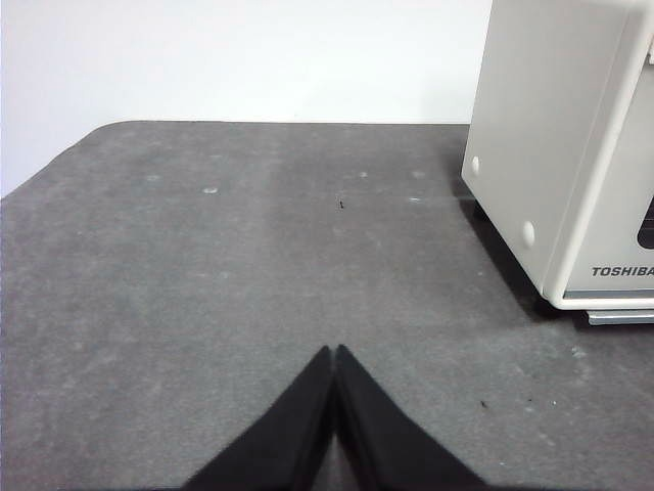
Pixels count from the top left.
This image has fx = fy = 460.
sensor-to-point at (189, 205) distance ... 47 centimeters
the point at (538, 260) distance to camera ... 31 centimeters
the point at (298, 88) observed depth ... 69 centimeters
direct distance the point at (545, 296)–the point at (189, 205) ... 34 centimeters
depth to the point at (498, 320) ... 33 centimeters
